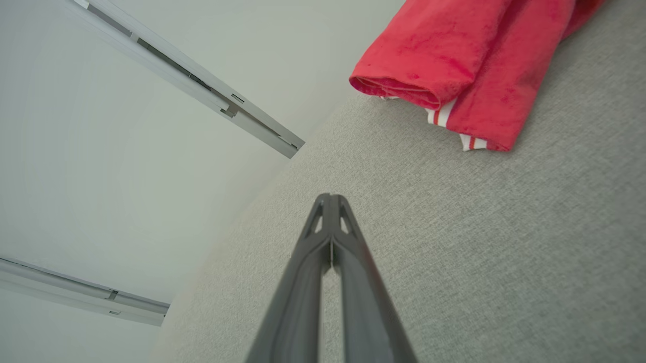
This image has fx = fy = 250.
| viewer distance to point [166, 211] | 85.4cm |
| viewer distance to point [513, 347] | 11.1cm |
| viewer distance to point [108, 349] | 92.0cm |
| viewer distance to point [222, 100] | 68.3cm |
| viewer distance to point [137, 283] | 104.0cm |
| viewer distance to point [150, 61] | 59.6cm |
